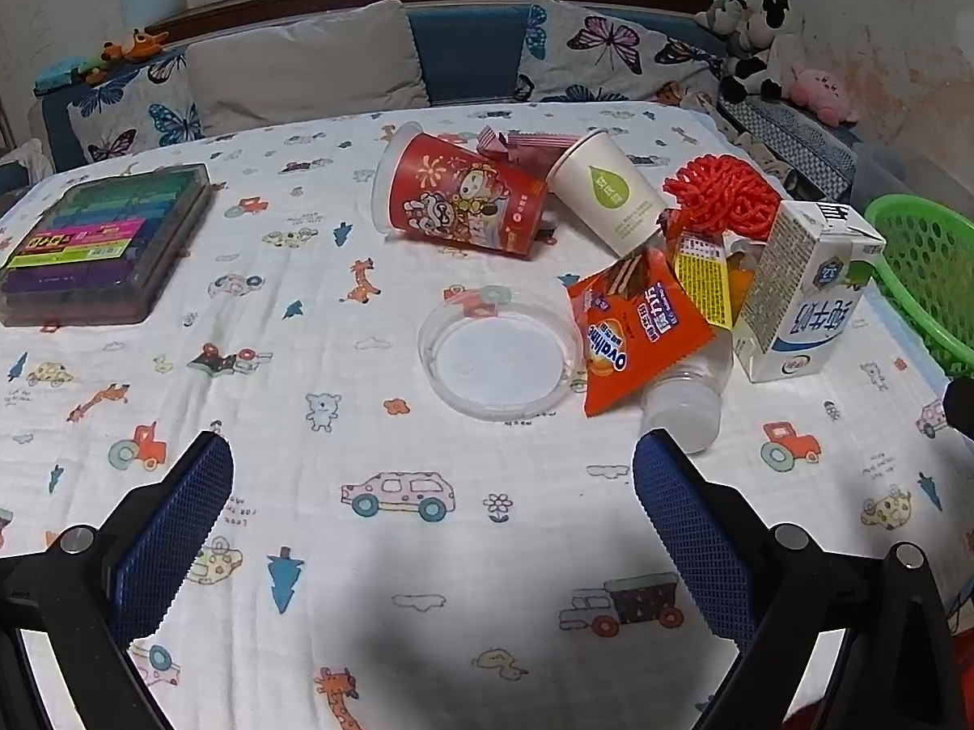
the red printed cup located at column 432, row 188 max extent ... 120 mm
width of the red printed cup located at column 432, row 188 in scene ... 67 mm
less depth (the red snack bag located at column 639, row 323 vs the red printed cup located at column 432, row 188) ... the red snack bag
